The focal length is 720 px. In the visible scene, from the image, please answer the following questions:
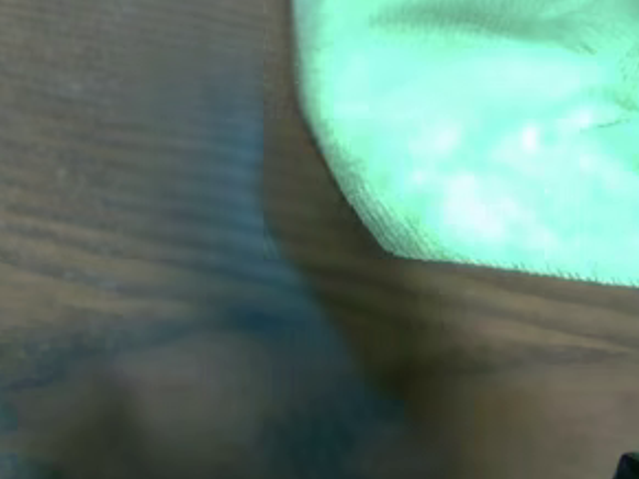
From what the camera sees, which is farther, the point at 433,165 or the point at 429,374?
the point at 433,165

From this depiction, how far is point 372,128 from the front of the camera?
223 millimetres

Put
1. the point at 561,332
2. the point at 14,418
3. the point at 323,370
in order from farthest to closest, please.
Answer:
the point at 561,332 > the point at 323,370 > the point at 14,418

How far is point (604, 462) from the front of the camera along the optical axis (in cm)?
20.4

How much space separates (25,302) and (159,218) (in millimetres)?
43

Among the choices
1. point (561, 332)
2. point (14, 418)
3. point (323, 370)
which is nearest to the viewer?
point (14, 418)

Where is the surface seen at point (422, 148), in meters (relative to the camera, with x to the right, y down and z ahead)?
(0.031, -0.028, 0.224)

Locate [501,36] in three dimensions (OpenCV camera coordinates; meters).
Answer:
(0.057, -0.065, 0.231)

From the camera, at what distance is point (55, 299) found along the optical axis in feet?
0.613

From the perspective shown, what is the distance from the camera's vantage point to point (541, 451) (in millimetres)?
201

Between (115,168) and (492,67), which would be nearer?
(115,168)

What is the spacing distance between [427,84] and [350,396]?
0.332ft

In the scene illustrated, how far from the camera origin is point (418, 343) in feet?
0.675

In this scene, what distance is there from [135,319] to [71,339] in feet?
0.057

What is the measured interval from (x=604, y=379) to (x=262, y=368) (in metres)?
0.102

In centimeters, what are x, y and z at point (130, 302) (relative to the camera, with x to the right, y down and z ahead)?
(-5.2, 1.7, 19.1)

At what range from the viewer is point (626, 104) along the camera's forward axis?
0.245m

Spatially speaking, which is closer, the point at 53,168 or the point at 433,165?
the point at 53,168

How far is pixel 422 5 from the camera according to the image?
0.227m

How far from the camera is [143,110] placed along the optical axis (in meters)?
0.217

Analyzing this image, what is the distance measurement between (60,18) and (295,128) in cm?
8.4

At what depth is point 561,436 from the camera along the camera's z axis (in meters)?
0.205

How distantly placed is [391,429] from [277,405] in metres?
0.032
